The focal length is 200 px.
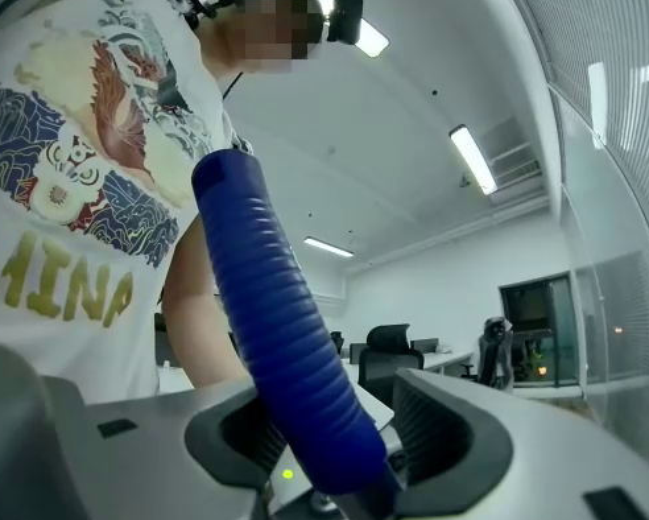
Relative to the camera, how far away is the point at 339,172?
2.909 m

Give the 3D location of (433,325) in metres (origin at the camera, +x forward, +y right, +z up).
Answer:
(3.372, 2.082, -1.251)

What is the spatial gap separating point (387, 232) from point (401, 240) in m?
0.440

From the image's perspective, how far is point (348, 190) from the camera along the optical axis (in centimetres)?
320.6

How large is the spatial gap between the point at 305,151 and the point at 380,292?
3534 millimetres

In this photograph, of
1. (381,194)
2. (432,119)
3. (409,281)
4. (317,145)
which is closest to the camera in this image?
(432,119)

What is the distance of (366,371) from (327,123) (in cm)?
272.1

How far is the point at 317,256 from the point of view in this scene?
16.671 feet

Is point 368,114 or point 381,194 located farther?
point 381,194

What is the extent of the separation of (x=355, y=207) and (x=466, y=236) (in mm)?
2218

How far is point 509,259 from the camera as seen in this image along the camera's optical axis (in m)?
2.525

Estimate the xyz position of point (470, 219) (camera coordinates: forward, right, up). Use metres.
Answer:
(3.126, 2.685, 0.787)

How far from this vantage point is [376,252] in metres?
4.682

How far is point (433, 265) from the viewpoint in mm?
3739

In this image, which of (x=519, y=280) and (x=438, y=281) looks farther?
(x=438, y=281)

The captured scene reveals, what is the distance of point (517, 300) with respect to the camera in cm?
229.8

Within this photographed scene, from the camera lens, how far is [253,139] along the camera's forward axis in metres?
2.521

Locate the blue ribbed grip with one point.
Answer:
(273, 329)
